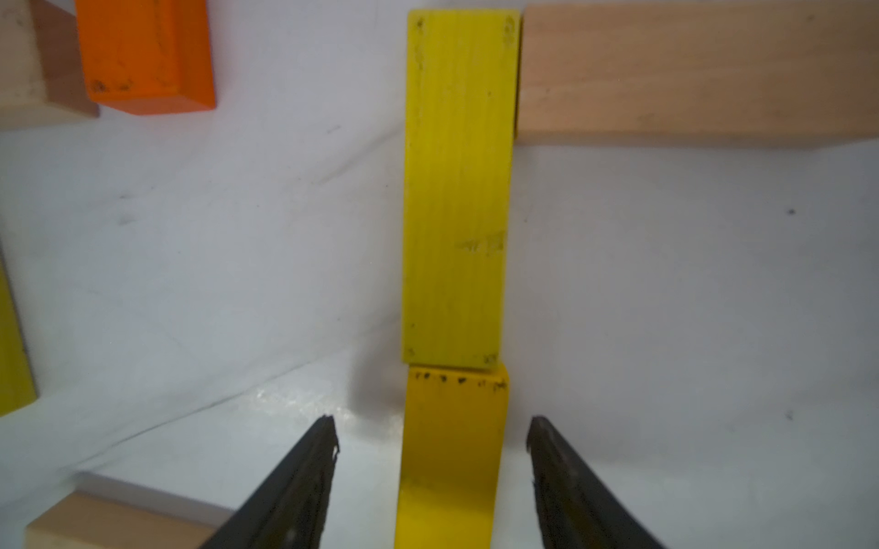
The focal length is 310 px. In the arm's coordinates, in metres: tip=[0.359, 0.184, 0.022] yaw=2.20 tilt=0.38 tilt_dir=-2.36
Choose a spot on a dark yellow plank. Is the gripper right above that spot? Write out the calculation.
Dark yellow plank: pixel (452, 456)
Going straight down, the gripper lands at: (431, 438)
Gap right in the picture ≈ 0.007 m
Gap up in the picture ≈ -0.001 m
Picture right, in the arm's axes = (cos(yaw), sin(yaw)) = (cos(2.20), sin(2.20)) = (-0.589, 0.808)
Picture up, in the arm's axes = (-sin(yaw), cos(yaw)) = (-0.808, -0.589)
Move = gap right * picture right + gap up * picture up = 0.007 * (-0.589, 0.808) + (-0.001) * (-0.808, -0.589) = (-0.003, 0.006) m
Target = tip + move = (0.359, 0.184) + (-0.003, 0.006) = (0.356, 0.190) m
Distance to move = sqrt((-0.003)^2 + 0.006^2) = 0.007 m
Lined up (within 0.02 m)? 0.007 < 0.02, so yes
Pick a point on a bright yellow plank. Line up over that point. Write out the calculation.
Bright yellow plank: pixel (456, 190)
Going straight down, the gripper lands at: (431, 438)
Gap right in the picture ≈ 0.007 m
Gap up in the picture ≈ 0.071 m
Picture right, in the arm's axes = (cos(yaw), sin(yaw)) = (cos(2.20), sin(2.20)) = (-0.589, 0.808)
Picture up, in the arm's axes = (-sin(yaw), cos(yaw)) = (-0.808, -0.589)
Move = gap right * picture right + gap up * picture up = 0.007 * (-0.589, 0.808) + 0.071 * (-0.808, -0.589) = (-0.061, -0.036) m
Target = tip + move = (0.359, 0.184) + (-0.061, -0.036) = (0.298, 0.148) m
Distance to move = sqrt((-0.061)^2 + (-0.036)^2) = 0.071 m
Lined up before moving (within 0.02 m)? 0.071 >= 0.02, so no
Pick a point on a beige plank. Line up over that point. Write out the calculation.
Beige plank: pixel (689, 70)
Going straight down, the gripper lands at: (431, 438)
Gap right in the picture ≈ 0.063 m
Gap up in the picture ≈ 0.097 m
Picture right, in the arm's axes = (cos(yaw), sin(yaw)) = (cos(2.20), sin(2.20)) = (-0.589, 0.808)
Picture up, in the arm's axes = (-sin(yaw), cos(yaw)) = (-0.808, -0.589)
Move = gap right * picture right + gap up * picture up = 0.063 * (-0.589, 0.808) + 0.097 * (-0.808, -0.589) = (-0.115, -0.006) m
Target = tip + move = (0.359, 0.184) + (-0.115, -0.006) = (0.244, 0.178) m
Distance to move = sqrt((-0.115)^2 + (-0.006)^2) = 0.115 m
Lined up before moving (within 0.02 m)? 0.115 >= 0.02, so no
